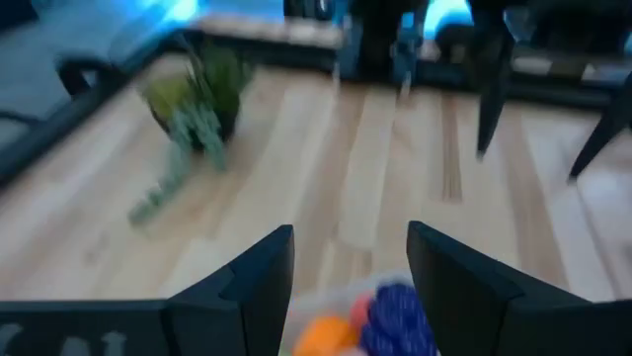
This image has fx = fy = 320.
1. Pixel 417,31 and pixel 99,78: distance in m?
0.473
2. Pixel 241,43 or pixel 99,78, which one's closer?
pixel 99,78
3. How far is pixel 369,244 from me, looking through this camera in m?
0.308
4. Say which is nearer to the lens: pixel 139,261 or pixel 482,281.
pixel 482,281
5. I wonder if pixel 173,86 is further away from the camera than pixel 417,31. Yes or no?
no
